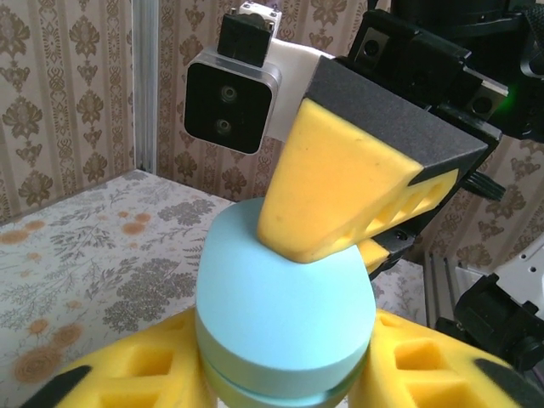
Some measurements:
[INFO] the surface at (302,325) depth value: 6.3 cm
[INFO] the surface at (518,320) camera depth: 34.4 cm
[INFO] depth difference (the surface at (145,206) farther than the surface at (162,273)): 16.3 cm
